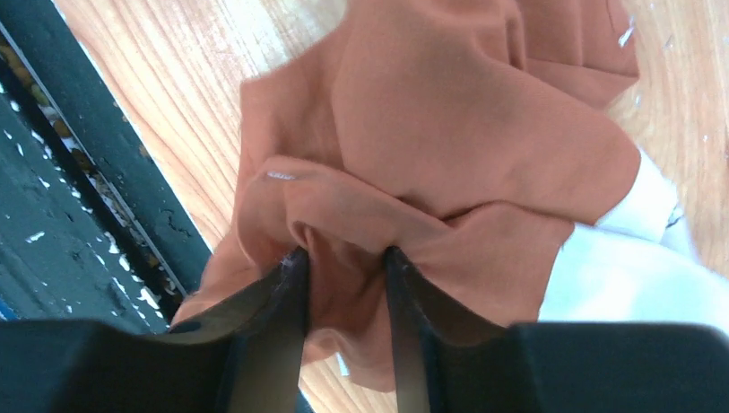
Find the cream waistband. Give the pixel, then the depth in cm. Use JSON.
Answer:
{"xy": [638, 272], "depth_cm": 13.6}

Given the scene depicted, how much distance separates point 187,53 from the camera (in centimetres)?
13.3

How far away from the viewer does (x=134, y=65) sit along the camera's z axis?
0.443ft

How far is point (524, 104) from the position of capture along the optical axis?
0.12 meters

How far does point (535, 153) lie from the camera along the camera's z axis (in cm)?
12.7

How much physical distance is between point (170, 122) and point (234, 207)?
0.127ft

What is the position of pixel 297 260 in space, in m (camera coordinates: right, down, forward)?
(-0.022, 0.018, 0.125)

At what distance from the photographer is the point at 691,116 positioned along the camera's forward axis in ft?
0.45

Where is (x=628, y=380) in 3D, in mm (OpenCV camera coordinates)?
(21, 14, 31)

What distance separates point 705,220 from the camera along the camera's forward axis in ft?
0.50

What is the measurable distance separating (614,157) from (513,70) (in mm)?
47

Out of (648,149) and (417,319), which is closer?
(417,319)

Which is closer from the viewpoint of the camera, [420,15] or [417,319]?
[417,319]

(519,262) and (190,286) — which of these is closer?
(519,262)

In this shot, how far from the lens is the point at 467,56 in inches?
4.60

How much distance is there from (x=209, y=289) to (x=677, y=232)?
180mm

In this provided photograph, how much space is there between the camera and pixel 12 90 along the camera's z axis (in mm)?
140

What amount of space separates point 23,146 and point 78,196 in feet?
0.08
